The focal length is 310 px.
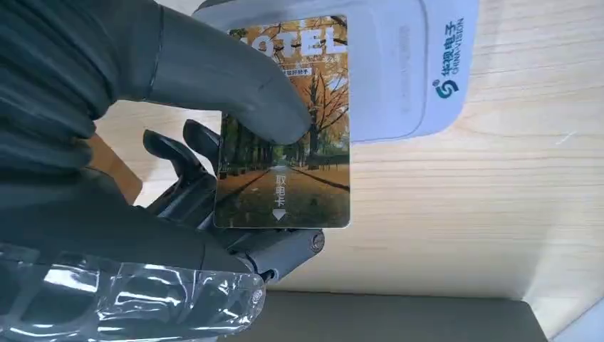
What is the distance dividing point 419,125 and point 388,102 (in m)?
0.02

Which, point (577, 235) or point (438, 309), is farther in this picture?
point (438, 309)

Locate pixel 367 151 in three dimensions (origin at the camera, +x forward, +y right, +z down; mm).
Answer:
(219, 46, -16)

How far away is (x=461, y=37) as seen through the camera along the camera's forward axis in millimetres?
130

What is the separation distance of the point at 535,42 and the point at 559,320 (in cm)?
43.9

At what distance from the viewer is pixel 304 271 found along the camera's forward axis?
39.0cm

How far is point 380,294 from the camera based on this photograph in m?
0.41

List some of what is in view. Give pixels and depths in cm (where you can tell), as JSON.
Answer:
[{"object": "white sensor reader", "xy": [399, 71], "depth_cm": 14.3}, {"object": "hotel card", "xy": [285, 182]}]

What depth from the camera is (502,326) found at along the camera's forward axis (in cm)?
34.0

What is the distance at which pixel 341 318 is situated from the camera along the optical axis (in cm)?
37.6

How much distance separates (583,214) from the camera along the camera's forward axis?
0.24m

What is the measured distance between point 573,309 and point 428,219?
28.1cm

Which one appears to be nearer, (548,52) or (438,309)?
(548,52)

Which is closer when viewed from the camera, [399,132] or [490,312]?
[399,132]

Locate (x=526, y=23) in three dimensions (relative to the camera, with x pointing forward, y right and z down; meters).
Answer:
(0.142, 0.105, -0.070)

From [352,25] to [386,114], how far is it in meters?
0.05

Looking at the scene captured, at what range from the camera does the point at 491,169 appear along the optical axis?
0.22 meters

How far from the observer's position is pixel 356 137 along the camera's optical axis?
0.560ft
